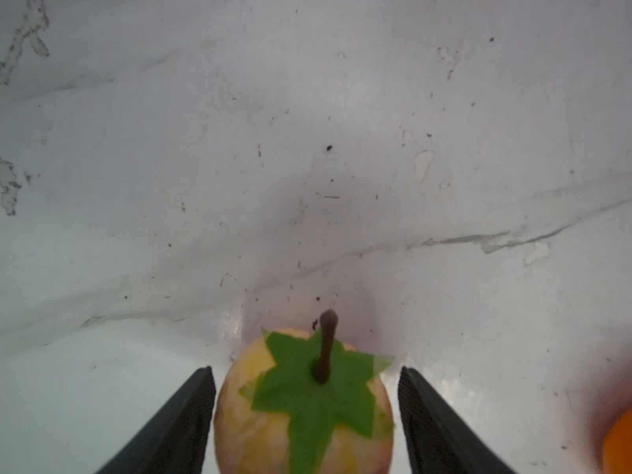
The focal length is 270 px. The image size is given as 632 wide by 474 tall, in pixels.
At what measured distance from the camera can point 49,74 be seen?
0.106m

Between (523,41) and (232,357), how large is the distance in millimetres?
161

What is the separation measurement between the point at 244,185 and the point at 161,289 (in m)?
0.056

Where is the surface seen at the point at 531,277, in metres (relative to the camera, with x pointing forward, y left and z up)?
(0.106, -0.084, -0.015)

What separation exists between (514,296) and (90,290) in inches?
7.04

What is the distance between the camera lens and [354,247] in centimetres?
10.8

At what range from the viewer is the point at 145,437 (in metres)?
0.063

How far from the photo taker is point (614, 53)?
9.5 cm

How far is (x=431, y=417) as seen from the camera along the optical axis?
75mm

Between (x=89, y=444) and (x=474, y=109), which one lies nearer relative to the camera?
(x=474, y=109)

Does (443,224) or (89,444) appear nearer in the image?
(443,224)

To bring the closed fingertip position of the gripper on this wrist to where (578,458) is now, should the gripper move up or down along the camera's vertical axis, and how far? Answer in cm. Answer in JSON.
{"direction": "down", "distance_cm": 3.7}

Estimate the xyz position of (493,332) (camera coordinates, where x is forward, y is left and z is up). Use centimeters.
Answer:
(11.0, -7.2, -3.6)

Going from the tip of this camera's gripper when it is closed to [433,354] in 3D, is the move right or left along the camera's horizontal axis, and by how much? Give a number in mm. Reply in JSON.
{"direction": "right", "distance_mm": 52}

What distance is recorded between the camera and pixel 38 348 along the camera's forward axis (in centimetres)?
12.1

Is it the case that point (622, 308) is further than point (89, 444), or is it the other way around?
point (89, 444)

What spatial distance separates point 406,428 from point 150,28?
16.6cm

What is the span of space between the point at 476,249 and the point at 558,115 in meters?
0.053

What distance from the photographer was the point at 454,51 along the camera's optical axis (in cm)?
9.7

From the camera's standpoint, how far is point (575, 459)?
115mm

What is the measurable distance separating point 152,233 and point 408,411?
0.383 feet

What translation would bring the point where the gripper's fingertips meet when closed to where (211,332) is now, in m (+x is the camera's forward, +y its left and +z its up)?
(0.022, 0.043, 0.011)

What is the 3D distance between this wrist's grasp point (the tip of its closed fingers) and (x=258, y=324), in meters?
0.033

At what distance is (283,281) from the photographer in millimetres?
112

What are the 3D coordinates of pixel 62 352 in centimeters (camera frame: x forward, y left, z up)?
(12.1, 11.7, -5.0)
